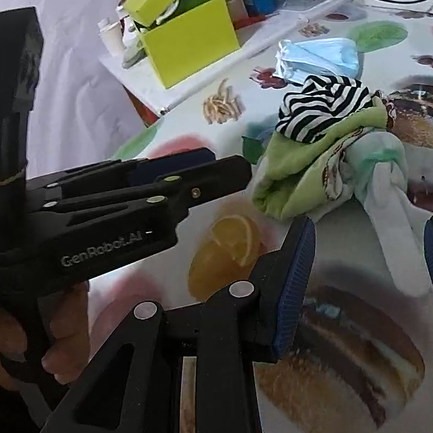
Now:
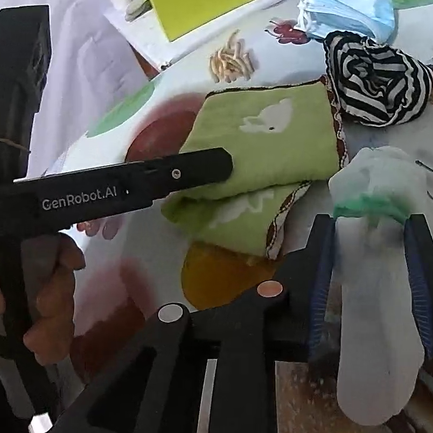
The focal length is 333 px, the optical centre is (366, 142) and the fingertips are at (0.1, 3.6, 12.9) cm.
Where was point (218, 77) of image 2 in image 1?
[211, 120]
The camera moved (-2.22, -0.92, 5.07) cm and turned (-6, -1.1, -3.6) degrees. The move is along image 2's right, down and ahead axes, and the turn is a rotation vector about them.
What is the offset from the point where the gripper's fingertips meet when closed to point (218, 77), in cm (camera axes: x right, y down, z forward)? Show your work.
In image 1: (211, 120)
Lens distortion: too large to triangulate
Depth ≈ 27.9 cm
Right of the camera ≈ -13.6 cm
Down from the camera ≈ -5.9 cm
Offset = (right, down, depth) − fingertips = (-13.6, -5.9, 27.9) − (0.1, 3.6, 12.9) = (-13.7, -9.5, 15.0) cm
If I closed now, would that point be between the fingertips? no
